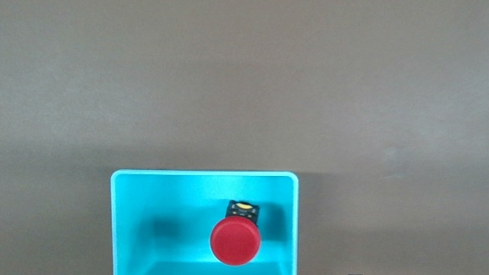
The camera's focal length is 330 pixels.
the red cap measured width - 1.5 inches
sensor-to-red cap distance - 9.6 inches
